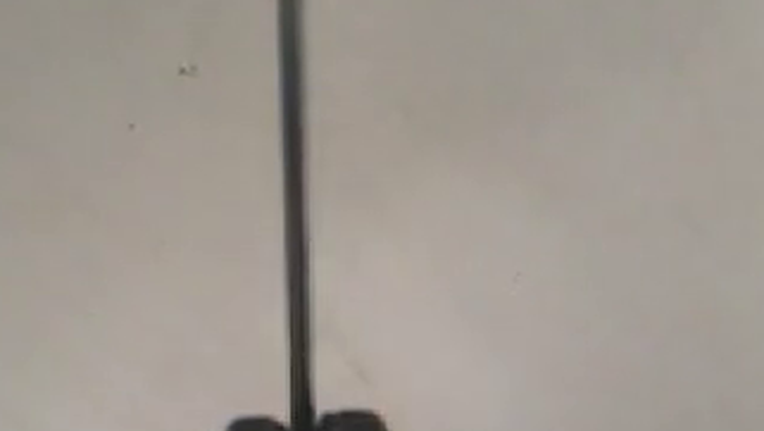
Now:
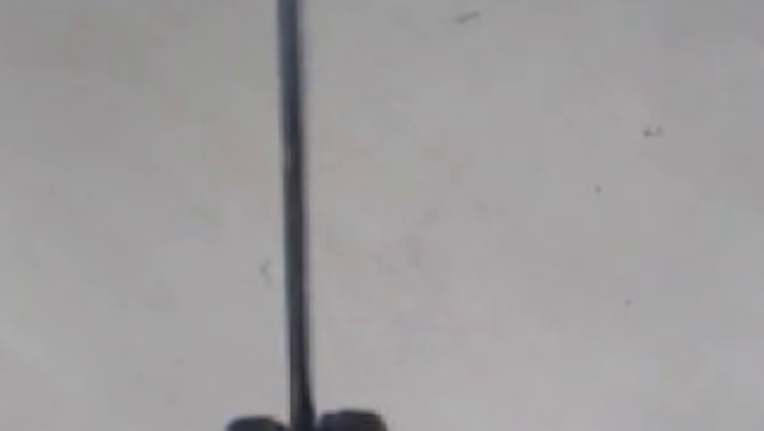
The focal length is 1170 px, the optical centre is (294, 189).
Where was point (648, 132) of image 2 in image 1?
[183, 71]
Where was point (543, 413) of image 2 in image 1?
[69, 359]
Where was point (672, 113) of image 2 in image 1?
[207, 53]
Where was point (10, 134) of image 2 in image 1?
out of view
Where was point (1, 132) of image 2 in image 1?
out of view
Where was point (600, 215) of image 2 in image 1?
[133, 155]
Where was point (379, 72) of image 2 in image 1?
out of view
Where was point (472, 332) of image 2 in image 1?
out of view
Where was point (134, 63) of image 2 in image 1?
out of view
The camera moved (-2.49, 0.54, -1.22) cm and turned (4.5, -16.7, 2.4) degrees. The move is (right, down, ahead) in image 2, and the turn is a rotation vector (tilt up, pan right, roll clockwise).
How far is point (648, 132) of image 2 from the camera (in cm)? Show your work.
In image 1: (183, 71)
Lens distortion: small
Corrected for the turn = (183, 71) rotated by (-4.5, 16.7, -2.4) degrees = (524, 160)
Disparity in x = 524 - 648 = -124 px
Pixels from centre = 524 - 294 = 230 px
Depth = (focal length * move right - pixels from centre * move ahead) / disparity = (1170 * (-2.49) - 230 * (-1.22)) / (-124) = (-2913.3 - (-280.6)) / (-124) = -2632.7 / (-124) = 21.2 cm
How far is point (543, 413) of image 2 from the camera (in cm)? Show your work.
In image 1: (69, 359)
Lens distortion: small
Corrected for the turn = (69, 359) rotated by (-4.5, 16.7, -2.4) degrees = (422, 454)
Disparity in x = 422 - 543 = -121 px
Pixels from centre = 422 - 294 = 128 px
Depth = (focal length * move right - pixels from centre * move ahead) / disparity = (1170 * (-2.49) - 128 * (-1.22)) / (-121) = (-2913.3 - (-156.16)) / (-121) = -2757.14 / (-121) = 22.8 cm
